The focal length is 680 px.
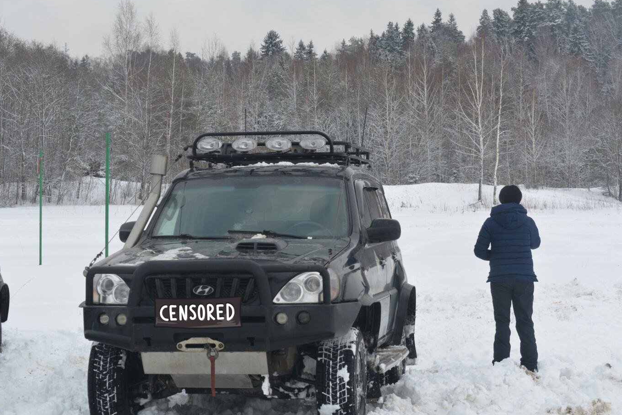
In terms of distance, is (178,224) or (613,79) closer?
(178,224)

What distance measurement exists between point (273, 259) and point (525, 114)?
189 ft

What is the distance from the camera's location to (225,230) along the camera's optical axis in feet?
16.9

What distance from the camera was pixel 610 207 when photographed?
37522 millimetres

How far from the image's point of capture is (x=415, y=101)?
56558 millimetres

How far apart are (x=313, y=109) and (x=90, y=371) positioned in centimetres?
5575

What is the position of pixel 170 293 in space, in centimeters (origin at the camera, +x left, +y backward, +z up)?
(84, -409, -52)

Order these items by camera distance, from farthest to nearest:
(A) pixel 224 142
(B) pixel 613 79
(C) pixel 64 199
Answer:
(B) pixel 613 79
(C) pixel 64 199
(A) pixel 224 142

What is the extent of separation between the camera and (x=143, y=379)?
4623mm

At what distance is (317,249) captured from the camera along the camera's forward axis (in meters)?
4.59

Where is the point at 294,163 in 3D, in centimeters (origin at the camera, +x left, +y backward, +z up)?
(15, -600, 39)

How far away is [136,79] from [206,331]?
4392 centimetres

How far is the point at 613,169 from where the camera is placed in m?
50.3

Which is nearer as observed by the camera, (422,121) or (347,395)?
(347,395)

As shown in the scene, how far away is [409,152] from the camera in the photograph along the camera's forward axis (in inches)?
2201

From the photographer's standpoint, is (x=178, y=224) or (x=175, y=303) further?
(x=178, y=224)

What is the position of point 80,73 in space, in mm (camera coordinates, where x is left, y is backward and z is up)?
(18802, -55193, 10949)

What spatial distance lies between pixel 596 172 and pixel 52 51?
4323 centimetres

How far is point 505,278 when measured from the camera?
648 cm

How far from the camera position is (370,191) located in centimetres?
633

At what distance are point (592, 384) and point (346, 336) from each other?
2.30 m

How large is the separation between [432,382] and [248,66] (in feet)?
221

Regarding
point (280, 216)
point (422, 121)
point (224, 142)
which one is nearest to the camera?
point (280, 216)
